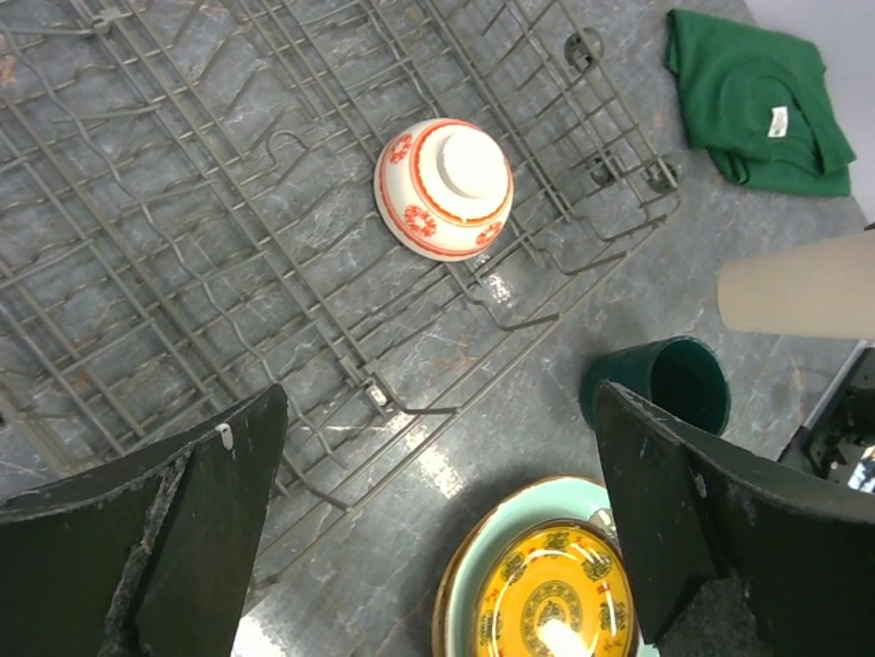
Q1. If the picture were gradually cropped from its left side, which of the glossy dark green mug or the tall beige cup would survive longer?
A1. the tall beige cup

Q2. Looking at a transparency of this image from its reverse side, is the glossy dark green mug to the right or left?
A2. left

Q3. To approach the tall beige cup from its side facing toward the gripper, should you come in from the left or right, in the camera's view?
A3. left

